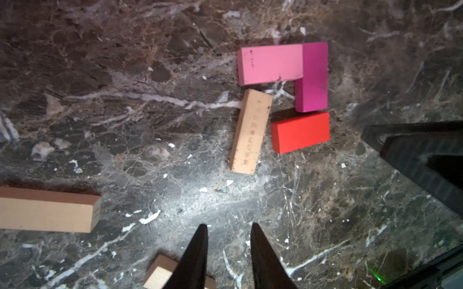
The breadth of the slanted tan block is about 2.8 cm.
The slanted tan block sits 15.6 cm from the camera.
